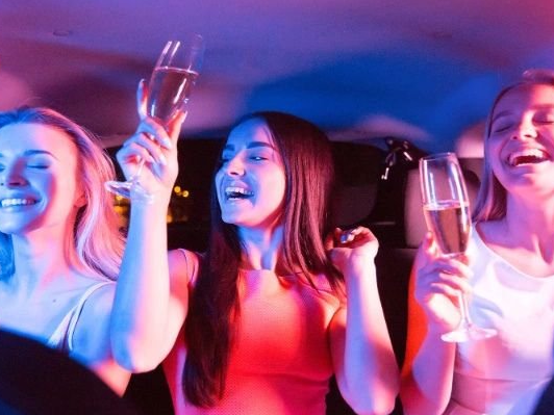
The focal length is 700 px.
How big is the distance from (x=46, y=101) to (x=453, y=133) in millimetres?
671

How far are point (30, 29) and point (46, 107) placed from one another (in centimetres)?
13

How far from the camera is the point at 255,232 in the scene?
1.18 metres

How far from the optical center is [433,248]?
102cm

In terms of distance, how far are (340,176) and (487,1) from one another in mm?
350

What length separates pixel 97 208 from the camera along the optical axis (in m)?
1.13

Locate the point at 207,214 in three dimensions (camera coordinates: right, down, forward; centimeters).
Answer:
(-11, 1, 115)

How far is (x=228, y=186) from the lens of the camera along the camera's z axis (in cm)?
114

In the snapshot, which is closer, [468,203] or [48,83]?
[468,203]

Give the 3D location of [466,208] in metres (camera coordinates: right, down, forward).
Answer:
(0.25, 0.00, 0.93)

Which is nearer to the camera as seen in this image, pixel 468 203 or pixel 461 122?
pixel 468 203

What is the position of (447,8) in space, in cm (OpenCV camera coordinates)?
(26, -31, 110)

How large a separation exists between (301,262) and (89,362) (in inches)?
14.7

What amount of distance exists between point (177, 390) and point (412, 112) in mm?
590

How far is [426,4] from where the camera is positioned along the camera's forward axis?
1.10 m

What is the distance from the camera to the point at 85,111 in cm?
116

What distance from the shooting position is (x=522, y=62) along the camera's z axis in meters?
1.15

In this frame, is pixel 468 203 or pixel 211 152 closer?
pixel 468 203

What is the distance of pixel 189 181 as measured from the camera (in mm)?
1136

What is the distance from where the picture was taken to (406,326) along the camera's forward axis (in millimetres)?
1118

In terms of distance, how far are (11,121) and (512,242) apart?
84 centimetres
